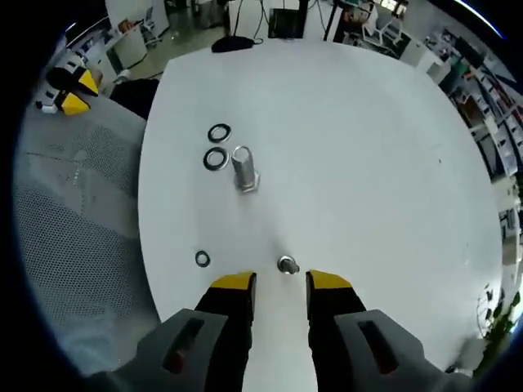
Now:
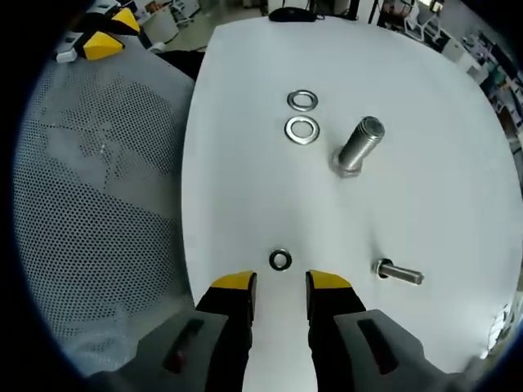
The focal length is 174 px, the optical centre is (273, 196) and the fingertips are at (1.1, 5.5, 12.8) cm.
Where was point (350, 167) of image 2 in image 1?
[247, 184]
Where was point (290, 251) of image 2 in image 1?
[208, 251]
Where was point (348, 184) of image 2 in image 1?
[249, 198]
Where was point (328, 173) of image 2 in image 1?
[234, 191]
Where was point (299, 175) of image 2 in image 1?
[212, 194]
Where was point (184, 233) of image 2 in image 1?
[142, 250]
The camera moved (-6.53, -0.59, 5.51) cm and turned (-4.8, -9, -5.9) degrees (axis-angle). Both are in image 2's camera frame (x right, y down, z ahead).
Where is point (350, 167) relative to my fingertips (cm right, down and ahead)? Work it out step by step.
Same point in image 1: (247, 184)
Lens distortion: too large to triangulate
Depth by eye ≈ 13.9 cm
Right of the camera ≈ 6.7 cm
Down from the camera ≈ -2.5 cm
From the fingertips = (right, down, depth) - fingertips = (6.7, -2.5, 13.9) - (1.1, 5.5, 12.8) = (5.6, -8.0, 1.1) cm
Would the fingertips close on that exact spot? no
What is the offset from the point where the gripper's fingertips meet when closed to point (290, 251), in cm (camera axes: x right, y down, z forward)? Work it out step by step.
Same point in image 1: (208, 251)
Lens distortion: too large to triangulate
Depth by eye ≈ 14.4 cm
Right of the camera ≈ 1.4 cm
Down from the camera ≈ 4.8 cm
From the fingertips = (right, down, depth) - fingertips = (1.4, 4.8, 14.4) - (1.1, 5.5, 12.8) = (0.3, -0.7, 1.6) cm
Would the fingertips close on that exact spot? no
